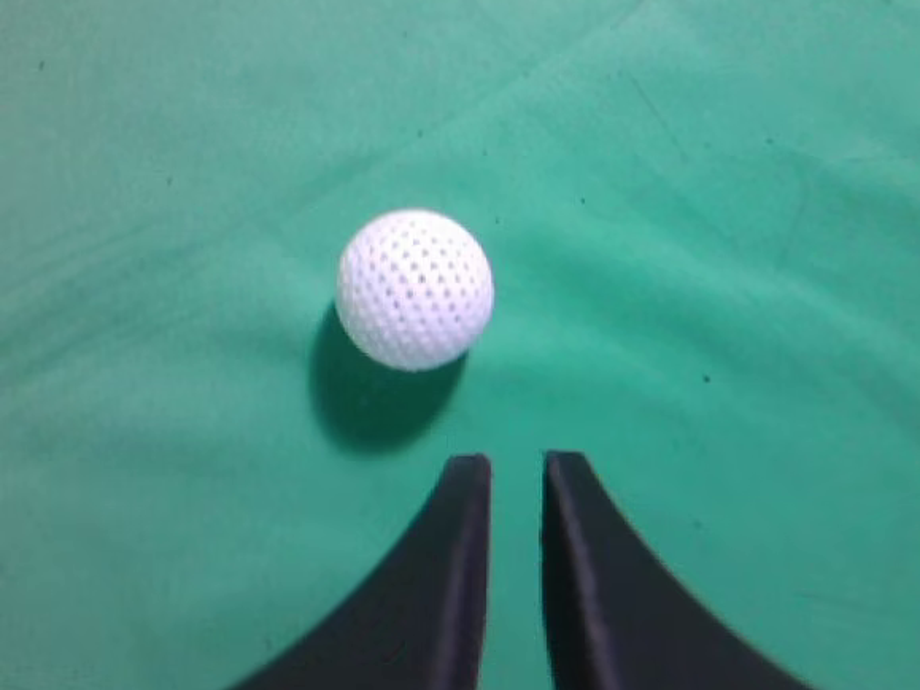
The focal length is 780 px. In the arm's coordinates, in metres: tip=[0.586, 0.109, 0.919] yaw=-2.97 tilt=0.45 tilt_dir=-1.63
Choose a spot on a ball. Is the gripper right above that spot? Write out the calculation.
Ball: at (415, 282)
Where the gripper would land: (478, 441)
Gap right in the image: about -0.018 m
Gap up in the image: about 0.041 m
Image right, in the arm's axes = (cos(yaw), sin(yaw)) = (cos(-2.97), sin(-2.97)) = (-0.985, -0.171)
Image up, in the arm's axes = (-sin(yaw), cos(yaw)) = (0.171, -0.985)
Move = gap right * image right + gap up * image up = -0.018 * (-0.985, -0.171) + 0.041 * (0.171, -0.985) = (0.025, -0.037) m
Goal = tip + move = (0.586, 0.109) + (0.025, -0.037) = (0.611, 0.072) m
Distance to move = sqrt(0.025^2 + (-0.037)^2) = 0.045 m
Lined up (within 0.02 m)? 0.045 >= 0.02, so no
